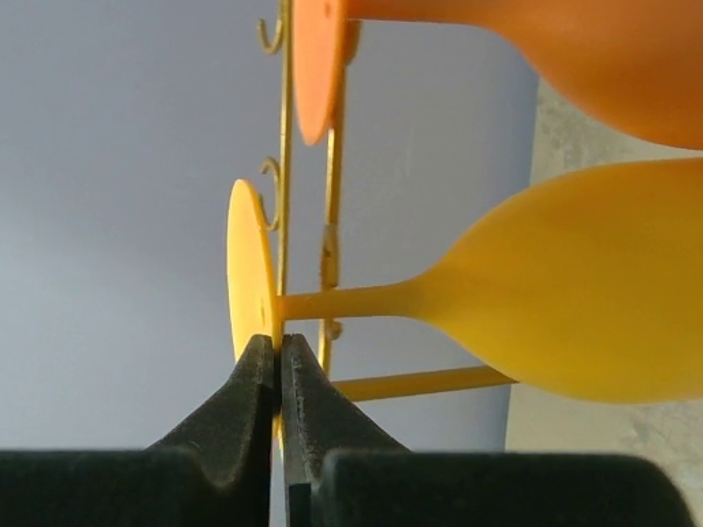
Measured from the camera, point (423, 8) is 0.159 meters away.
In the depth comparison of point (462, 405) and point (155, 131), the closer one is point (155, 131).
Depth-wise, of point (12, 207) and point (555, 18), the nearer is point (555, 18).
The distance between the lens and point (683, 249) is 0.158 meters.
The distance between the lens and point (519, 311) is 0.154 meters.
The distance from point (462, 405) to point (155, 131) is 0.462 meters.
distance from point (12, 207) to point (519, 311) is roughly 0.512 meters
